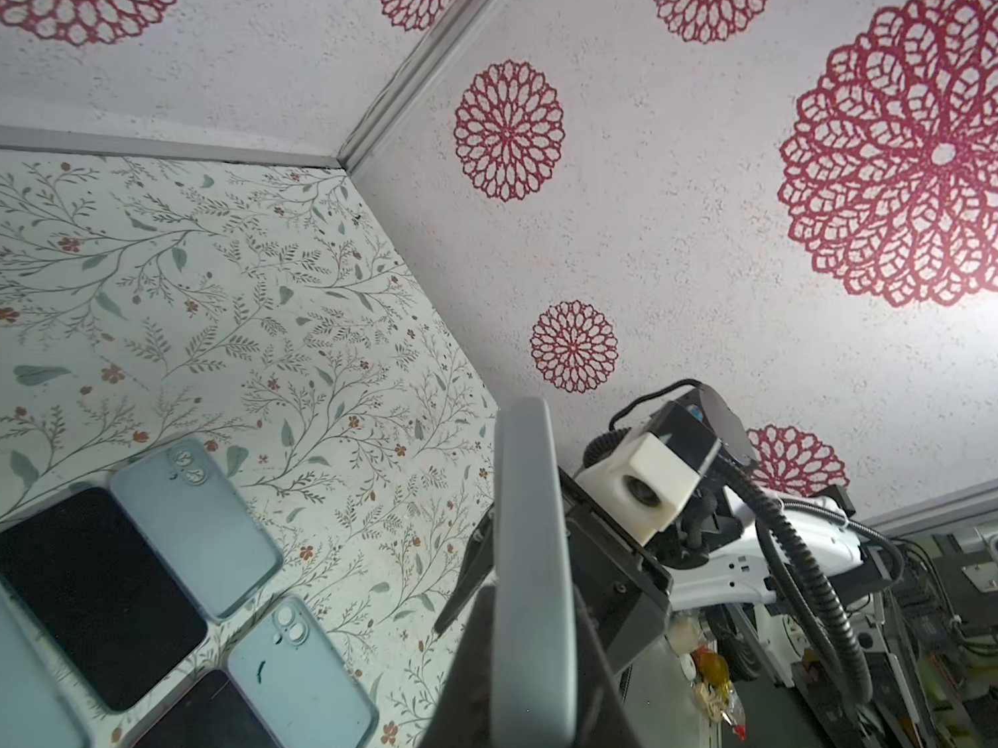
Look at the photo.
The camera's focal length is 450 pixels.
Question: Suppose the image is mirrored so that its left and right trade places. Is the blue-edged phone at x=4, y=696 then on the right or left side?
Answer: right

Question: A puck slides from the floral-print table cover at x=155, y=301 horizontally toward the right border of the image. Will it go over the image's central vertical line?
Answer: yes

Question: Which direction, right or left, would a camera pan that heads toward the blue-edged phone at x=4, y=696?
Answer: left

